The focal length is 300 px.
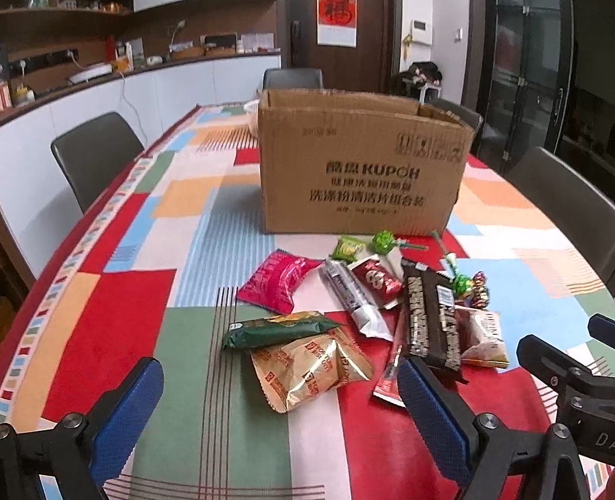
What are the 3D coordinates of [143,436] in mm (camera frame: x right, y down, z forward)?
(-114, 130, 153)

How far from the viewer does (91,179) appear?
26.78 inches

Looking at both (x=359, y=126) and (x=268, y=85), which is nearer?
(x=359, y=126)

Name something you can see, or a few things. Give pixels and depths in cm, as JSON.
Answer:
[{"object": "gold packet", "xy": [307, 373], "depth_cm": 17.1}, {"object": "open cardboard box", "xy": [360, 167], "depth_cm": 29.6}, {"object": "pink packet", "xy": [278, 282], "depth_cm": 25.4}, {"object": "dark green packet", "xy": [278, 330], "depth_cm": 19.9}, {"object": "long black packet", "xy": [432, 320], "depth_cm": 22.1}]

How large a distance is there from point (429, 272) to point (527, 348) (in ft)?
0.536

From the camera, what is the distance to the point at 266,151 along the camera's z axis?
0.281 metres

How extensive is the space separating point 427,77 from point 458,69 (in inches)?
11.59

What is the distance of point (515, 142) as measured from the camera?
1.399 metres

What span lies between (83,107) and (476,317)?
1.483 metres

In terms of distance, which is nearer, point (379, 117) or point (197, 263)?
point (379, 117)

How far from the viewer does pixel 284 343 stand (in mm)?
199

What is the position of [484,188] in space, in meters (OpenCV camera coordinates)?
(0.371, -0.134, 0.527)

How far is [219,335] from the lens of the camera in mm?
232

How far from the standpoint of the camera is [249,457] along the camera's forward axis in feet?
0.504

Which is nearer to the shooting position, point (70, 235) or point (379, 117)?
point (379, 117)

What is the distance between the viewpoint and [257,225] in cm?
36.7

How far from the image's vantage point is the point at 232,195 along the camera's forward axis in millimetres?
430

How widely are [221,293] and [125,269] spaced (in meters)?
0.129
